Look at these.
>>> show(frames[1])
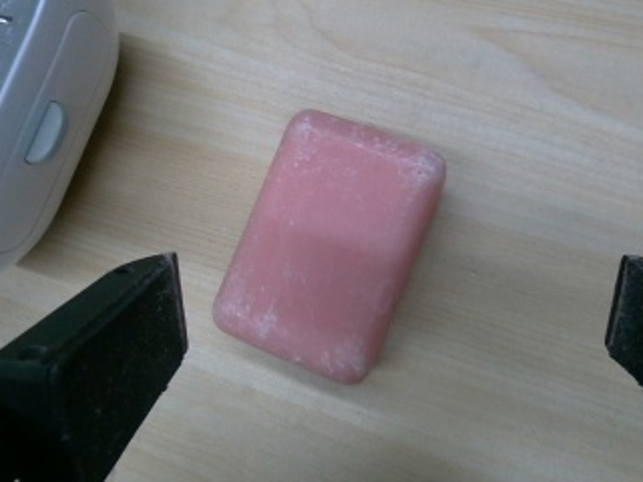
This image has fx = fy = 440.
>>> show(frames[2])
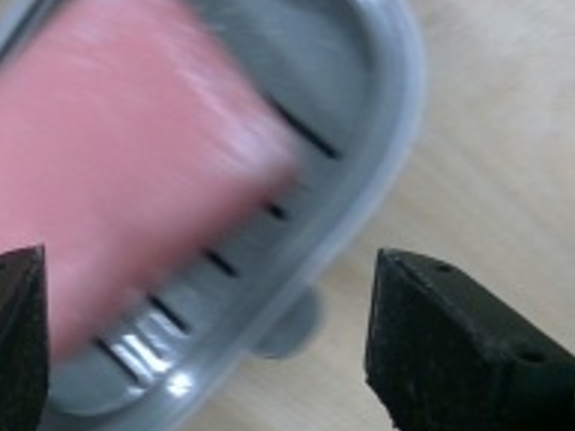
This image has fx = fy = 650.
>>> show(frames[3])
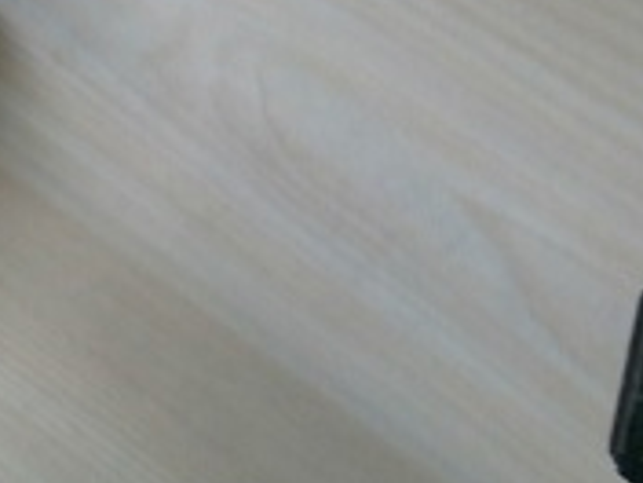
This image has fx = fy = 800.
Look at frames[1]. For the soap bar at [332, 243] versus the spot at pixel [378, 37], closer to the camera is the soap bar at [332, 243].
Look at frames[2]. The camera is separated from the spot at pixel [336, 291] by 0.188 m.
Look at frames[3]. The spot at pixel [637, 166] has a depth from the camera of 0.252 m.
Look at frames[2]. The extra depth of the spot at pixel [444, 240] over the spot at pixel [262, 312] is 0.053 m.
